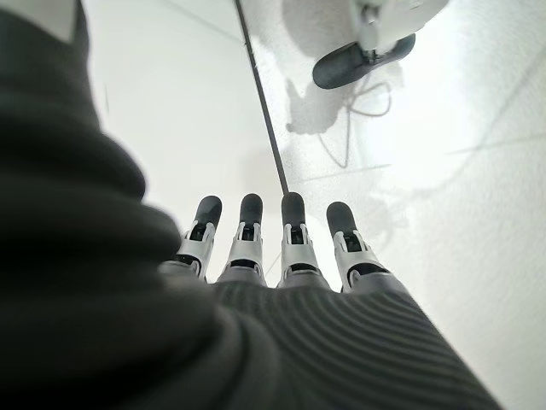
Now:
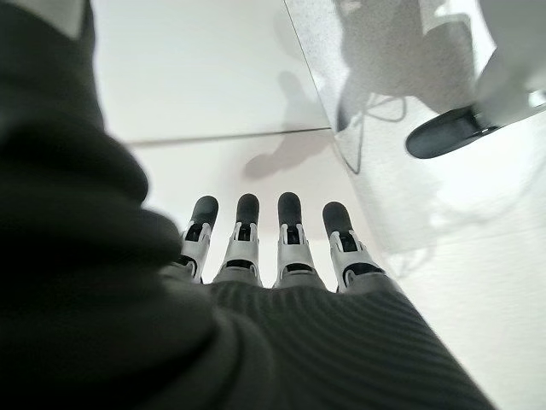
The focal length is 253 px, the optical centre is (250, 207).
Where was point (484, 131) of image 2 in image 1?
[370, 61]
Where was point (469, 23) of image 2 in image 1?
out of view
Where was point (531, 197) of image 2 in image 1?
[406, 129]
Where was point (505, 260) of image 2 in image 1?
[381, 187]
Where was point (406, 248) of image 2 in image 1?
[307, 176]
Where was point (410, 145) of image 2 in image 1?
[315, 74]
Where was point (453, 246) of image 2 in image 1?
[343, 174]
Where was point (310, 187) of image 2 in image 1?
[198, 72]
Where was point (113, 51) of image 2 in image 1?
out of view
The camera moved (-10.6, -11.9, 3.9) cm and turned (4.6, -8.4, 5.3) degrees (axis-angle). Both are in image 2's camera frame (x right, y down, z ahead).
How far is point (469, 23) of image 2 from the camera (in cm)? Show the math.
In image 1: out of view, so can't triangulate
Estimated depth ≈ 37.7 cm
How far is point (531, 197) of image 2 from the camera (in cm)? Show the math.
In image 1: (406, 129)
Lens distortion: too large to triangulate
Estimated depth ≈ 38.8 cm
